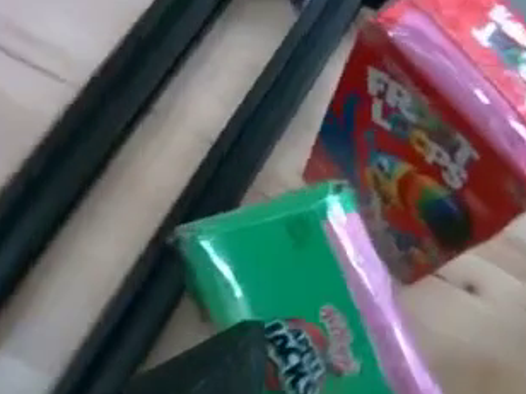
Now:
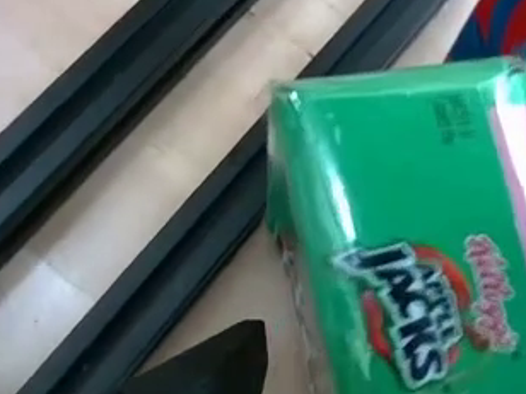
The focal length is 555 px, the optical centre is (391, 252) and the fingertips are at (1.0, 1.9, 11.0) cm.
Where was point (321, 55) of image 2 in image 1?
[220, 141]
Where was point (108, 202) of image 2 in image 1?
[52, 292]
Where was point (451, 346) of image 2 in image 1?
[319, 376]
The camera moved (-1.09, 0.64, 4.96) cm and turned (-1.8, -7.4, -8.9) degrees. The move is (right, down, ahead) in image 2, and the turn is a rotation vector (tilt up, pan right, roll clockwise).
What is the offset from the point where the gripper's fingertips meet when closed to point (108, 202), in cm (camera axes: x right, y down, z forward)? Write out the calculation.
In image 1: (52, 292)
Lens distortion: small
Without the rotation = (52, 292) rotated by (1.8, 7.4, 8.9) degrees = (143, 228)
Shift in x = 143 − 108 = 35 px
Pixels from centre = 143 − 391 = -248 px
Depth = (focal length × move right − pixels from centre × move ahead) ÷ shift = (555 × (-1.09) − (-248) × 4.96) ÷ 35 = (-604.95 − (-1230.08)) ÷ 35 = 625.13 ÷ 35 = 17.9 cm
Right of the camera = (x − centre x) × depth ÷ focal length = (108 − 391) × 17.9 ÷ 555 = -9.1 cm
Down from the camera = (y − centre y) × depth ÷ focal length = (202 − 252) × 17.9 ÷ 555 = -1.6 cm
From the fingertips = (right, down, depth) − fingertips = (-9.1, -1.6, 17.9) − (1.0, 1.9, 11.0) = (-10.1, -3.5, 6.9) cm
If I closed now, would that point be between the fingertips? no
